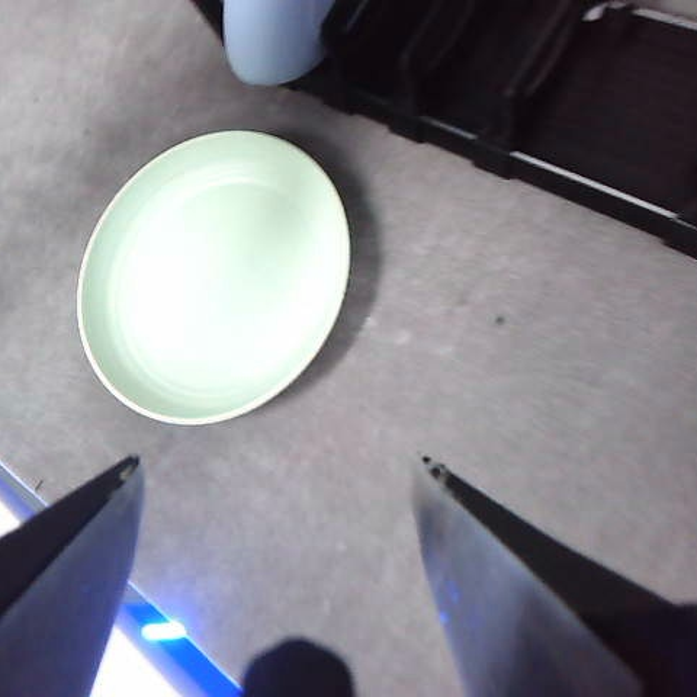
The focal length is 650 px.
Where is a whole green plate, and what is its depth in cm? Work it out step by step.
Location: (215, 278)
Edge pixels: (104, 387), (322, 170)
Span in pixels = √((322 - 104)² + (387 - 170)²) = 308 px
Physical span ≈ 19.9 cm
Depth = focal length · physical span / span in pixels = 650 · 19.9 / 308 = 42.0 cm
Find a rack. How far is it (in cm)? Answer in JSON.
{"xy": [539, 87], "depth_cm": 37.7}
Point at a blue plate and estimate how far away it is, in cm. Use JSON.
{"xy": [270, 41], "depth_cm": 38.1}
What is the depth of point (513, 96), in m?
0.321
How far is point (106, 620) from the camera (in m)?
0.109
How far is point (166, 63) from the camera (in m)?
0.515
